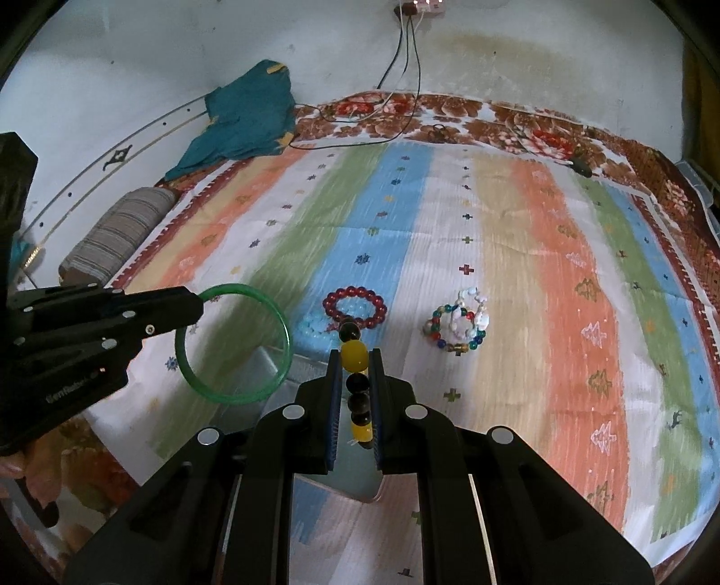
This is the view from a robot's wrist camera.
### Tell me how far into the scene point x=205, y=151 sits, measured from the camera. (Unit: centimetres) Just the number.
74.8

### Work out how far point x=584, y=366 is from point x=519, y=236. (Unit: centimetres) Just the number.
22.9

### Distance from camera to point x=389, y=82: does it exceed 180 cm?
No

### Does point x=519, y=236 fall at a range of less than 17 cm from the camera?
No

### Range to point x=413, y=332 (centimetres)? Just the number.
30.2

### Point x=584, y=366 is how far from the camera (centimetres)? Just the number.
23.5

